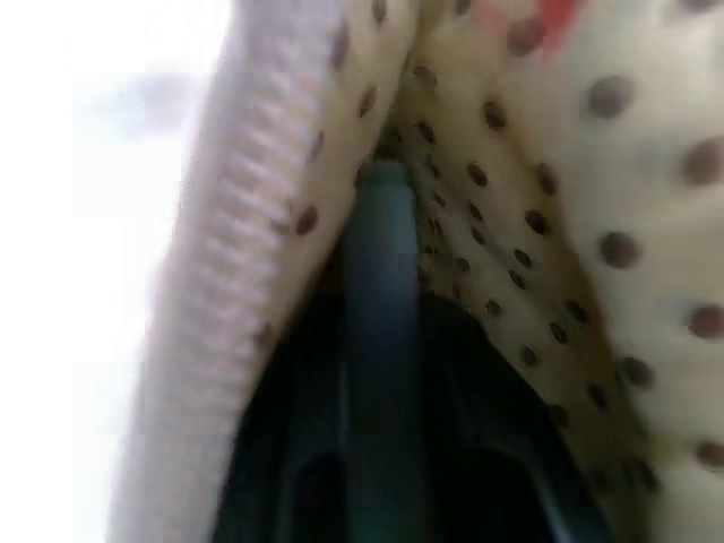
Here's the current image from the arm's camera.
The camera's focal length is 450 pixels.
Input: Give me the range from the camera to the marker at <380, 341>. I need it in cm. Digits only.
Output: 6.9
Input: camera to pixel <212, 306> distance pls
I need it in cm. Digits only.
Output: 6.1
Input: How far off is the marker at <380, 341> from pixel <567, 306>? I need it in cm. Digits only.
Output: 2.8
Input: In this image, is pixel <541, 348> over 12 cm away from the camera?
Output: No
